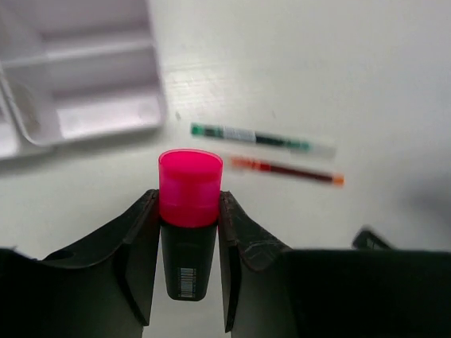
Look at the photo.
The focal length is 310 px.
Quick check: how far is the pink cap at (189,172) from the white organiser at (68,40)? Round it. That's roughly 21 cm.
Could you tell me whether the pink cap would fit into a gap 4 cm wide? Yep
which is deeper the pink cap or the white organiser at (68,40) Probably the white organiser.
